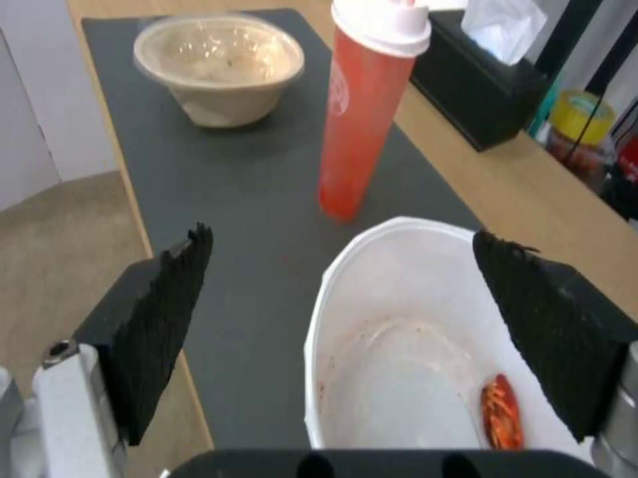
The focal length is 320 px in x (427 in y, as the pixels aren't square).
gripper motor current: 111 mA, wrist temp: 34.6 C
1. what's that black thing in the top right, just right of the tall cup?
It's a black tissue box with a white tissue sticking out.
2. Estimate depth: the white bowl at (399,332). A rough figure will do.
33 centimeters
3. Taking the point at (500,412) as the reference, how far behind it is the surface at (308,190) in depth? A rough figure will do.
14 centimeters
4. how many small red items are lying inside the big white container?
There is one.
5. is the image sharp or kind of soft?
A bit soft, but readable
6. camera to the white lid at (380,30) distance pls
A rough figure will do.
26 centimeters
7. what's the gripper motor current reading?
111 mA
8. For this image, determine the depth of the beige pulp bowl at (219,67). A rough figure will do.
47 centimeters
